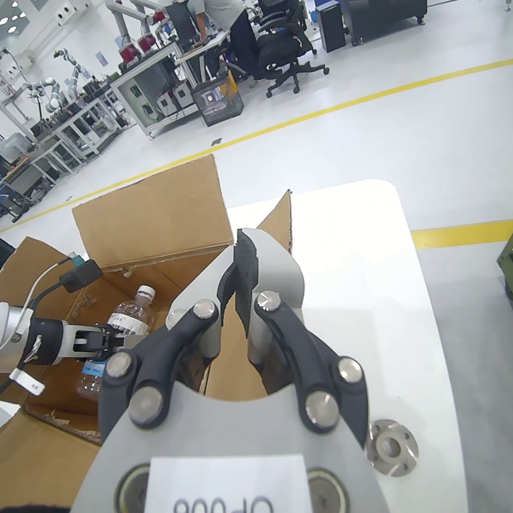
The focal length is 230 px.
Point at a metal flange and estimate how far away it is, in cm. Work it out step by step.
Location: (392, 447)
Opposite edges: (385, 474), (399, 424)
Span in pixels = √((399 - 385)² + (474 - 424)²) = 52 px
Real span ≈ 5.5 cm
Depth = focal length × real span / span in pixels = 230 × 5.5 / 52 = 24.3 cm
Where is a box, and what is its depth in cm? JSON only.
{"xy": [156, 213], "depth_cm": 34.8}
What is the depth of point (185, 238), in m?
0.339
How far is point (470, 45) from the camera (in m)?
1.680
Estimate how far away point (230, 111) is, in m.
2.640
